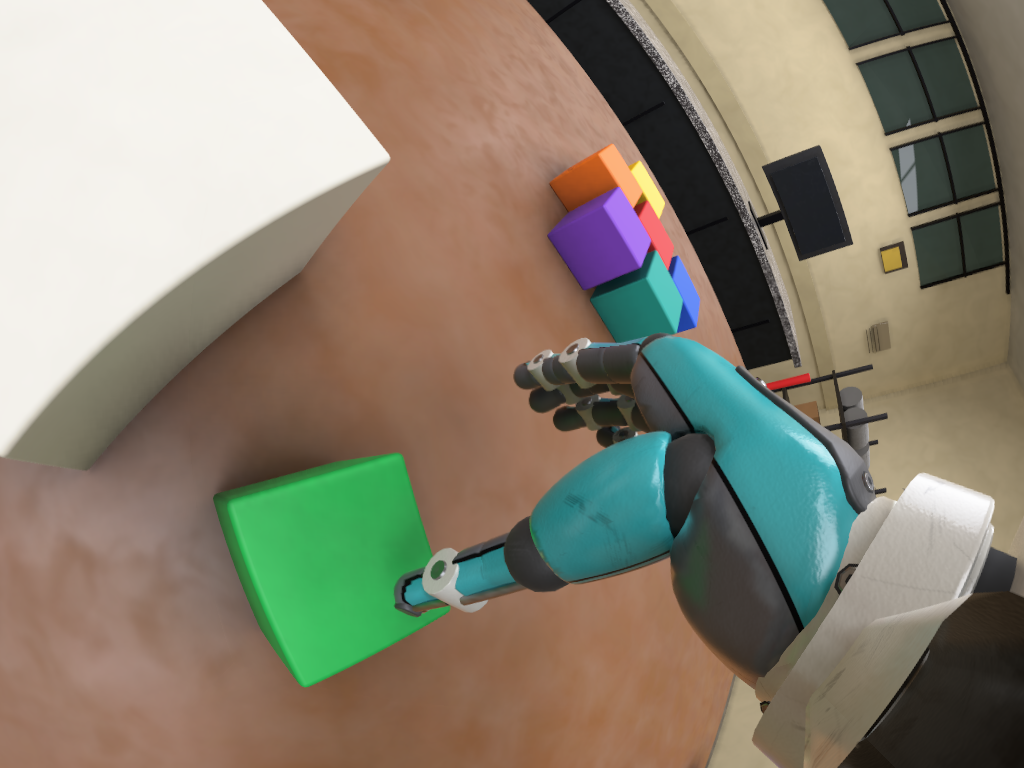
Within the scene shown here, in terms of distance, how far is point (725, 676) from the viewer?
1.390ft

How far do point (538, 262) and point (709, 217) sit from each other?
2.040m

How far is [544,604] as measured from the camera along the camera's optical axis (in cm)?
21.7

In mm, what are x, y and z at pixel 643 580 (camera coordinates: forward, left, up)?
(300, -108, -161)

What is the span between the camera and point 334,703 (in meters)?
0.121

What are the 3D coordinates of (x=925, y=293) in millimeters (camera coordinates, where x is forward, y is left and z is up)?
(2954, -4759, 1042)

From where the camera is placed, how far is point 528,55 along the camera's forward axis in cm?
37.7

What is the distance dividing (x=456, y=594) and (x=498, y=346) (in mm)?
173

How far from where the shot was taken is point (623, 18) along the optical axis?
4.352 ft

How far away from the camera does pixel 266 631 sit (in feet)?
0.306

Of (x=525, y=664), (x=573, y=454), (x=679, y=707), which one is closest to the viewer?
(x=525, y=664)

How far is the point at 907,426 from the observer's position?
3.435 m

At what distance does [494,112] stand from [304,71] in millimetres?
252

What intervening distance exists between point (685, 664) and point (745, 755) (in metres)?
4.074

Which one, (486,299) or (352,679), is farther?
(486,299)

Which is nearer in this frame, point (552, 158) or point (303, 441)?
point (303, 441)

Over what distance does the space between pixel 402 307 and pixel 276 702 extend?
0.606 feet

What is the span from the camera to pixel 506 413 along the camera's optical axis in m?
0.229

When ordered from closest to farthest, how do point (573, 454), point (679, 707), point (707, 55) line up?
point (573, 454), point (679, 707), point (707, 55)

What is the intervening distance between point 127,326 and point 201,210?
0.093ft

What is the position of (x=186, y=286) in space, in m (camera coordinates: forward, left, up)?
(0.064, 0.066, 0.020)

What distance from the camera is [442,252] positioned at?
0.720ft

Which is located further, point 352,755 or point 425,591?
point 352,755
